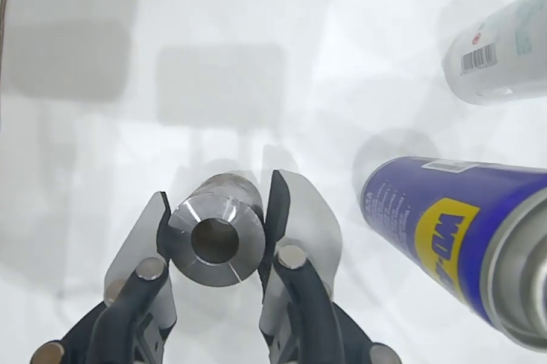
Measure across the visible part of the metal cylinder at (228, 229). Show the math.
Physical span ≈ 3.1 cm
Edge pixels: (168, 235), (262, 226)
Span in the image = sqrt((262 - 168)^2 + (235 - 226)^2) = 94 px
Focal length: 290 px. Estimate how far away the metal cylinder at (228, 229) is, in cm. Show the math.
Depth = focal length * physical span / span in the image = 290 * 3.1 / 94 = 9.6 cm
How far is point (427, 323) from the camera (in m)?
0.162
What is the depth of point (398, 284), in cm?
16.1
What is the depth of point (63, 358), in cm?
6.6
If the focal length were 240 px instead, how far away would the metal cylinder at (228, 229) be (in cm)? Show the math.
Depth = focal length * physical span / span in the image = 240 * 3.1 / 94 = 7.9 cm
